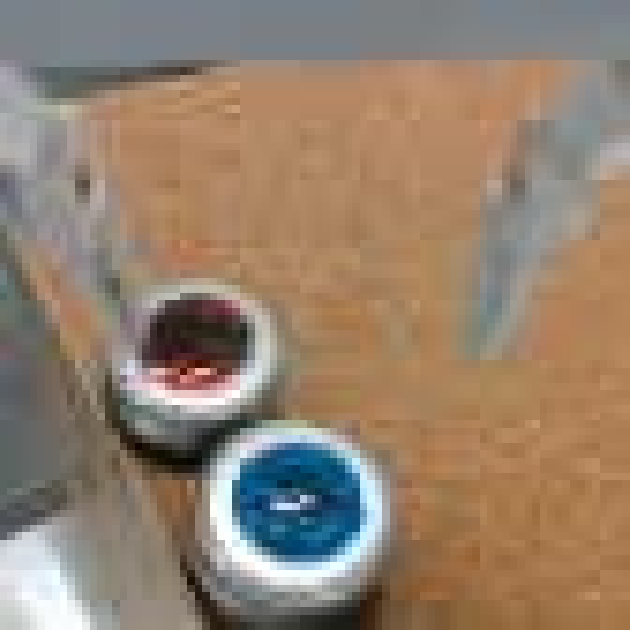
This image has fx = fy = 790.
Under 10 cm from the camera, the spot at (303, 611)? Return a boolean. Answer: false
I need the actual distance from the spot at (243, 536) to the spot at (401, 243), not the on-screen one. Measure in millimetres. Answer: 190 mm
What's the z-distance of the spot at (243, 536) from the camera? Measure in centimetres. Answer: 24.4 cm
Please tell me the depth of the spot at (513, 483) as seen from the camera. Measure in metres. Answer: 0.311 m
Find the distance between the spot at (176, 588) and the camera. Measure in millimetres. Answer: 292 mm
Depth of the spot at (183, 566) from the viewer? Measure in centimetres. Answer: 27.7 cm
